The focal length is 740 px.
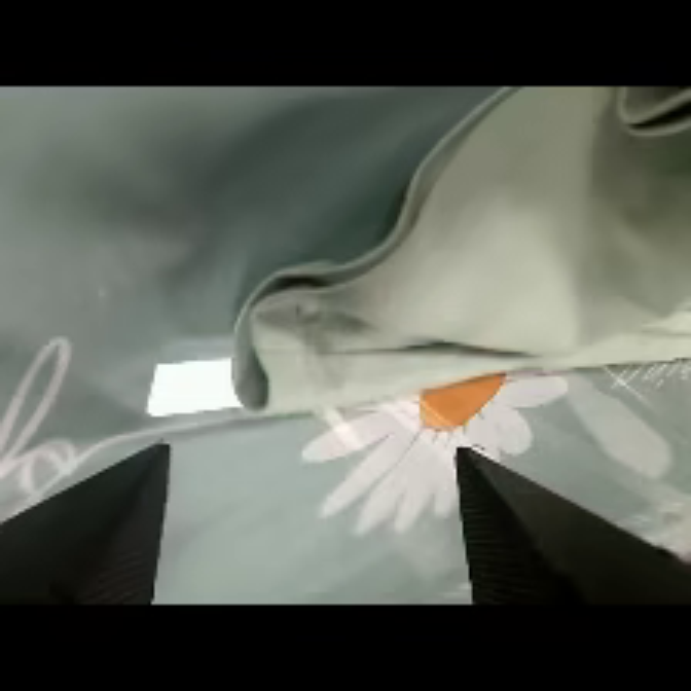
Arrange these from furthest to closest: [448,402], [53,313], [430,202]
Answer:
[448,402] → [430,202] → [53,313]

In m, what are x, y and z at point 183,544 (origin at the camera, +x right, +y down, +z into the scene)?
(-0.039, 0.052, 0.208)

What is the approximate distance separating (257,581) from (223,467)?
54 millimetres

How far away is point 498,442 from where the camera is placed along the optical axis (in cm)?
27.4

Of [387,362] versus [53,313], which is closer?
[53,313]

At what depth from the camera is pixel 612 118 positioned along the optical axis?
8.53 inches

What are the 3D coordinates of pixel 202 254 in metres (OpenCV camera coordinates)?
(-0.027, -0.023, 0.166)

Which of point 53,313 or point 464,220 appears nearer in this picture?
point 53,313

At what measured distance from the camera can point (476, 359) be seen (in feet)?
0.78

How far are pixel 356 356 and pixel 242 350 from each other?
0.125ft

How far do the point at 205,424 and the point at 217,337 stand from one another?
0.082 feet

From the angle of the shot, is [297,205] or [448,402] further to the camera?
[448,402]

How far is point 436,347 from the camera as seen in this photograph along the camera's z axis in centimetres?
22.4

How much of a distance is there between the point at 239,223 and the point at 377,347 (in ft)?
0.20

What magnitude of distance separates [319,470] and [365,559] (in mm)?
58

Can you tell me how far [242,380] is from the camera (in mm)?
190

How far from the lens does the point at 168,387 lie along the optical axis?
177 mm

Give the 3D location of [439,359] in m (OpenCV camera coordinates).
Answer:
(0.036, 0.001, 0.227)

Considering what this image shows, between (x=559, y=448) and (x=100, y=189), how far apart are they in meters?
0.22

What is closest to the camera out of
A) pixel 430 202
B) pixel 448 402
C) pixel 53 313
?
pixel 53 313

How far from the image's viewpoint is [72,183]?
143 millimetres

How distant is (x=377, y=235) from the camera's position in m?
0.19

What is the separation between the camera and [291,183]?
0.557ft
